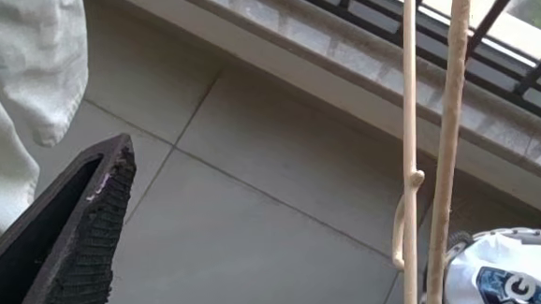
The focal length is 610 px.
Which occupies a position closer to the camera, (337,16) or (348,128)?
(337,16)

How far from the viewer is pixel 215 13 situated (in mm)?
1310

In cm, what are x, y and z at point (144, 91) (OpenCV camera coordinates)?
(-30.3, -14.6, 150.0)

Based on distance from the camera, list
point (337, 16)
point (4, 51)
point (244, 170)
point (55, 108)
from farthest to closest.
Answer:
point (244, 170) > point (337, 16) > point (55, 108) > point (4, 51)

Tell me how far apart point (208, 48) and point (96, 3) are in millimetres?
304

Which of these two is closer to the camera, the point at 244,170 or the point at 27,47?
the point at 27,47

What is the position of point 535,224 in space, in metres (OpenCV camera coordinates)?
(0.632, 0.171, 1.429)

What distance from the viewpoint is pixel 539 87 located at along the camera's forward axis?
3.873 ft

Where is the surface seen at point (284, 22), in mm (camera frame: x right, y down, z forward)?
(28, -265, 1271)

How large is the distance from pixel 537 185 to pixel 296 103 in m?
0.581

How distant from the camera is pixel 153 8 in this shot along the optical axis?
1.478 meters

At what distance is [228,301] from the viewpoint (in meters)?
1.355

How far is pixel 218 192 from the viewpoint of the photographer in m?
1.429

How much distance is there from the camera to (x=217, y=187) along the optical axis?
1432mm

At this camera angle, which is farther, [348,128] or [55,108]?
[348,128]

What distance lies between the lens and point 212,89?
150.3 cm

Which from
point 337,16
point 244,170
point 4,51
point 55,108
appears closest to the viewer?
point 4,51

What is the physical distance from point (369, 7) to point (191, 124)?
0.511 metres

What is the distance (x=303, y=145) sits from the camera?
1466mm

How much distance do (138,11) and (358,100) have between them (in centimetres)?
59.8

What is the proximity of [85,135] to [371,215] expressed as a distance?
695mm

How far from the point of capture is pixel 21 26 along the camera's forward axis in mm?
768

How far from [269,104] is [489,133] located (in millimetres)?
530
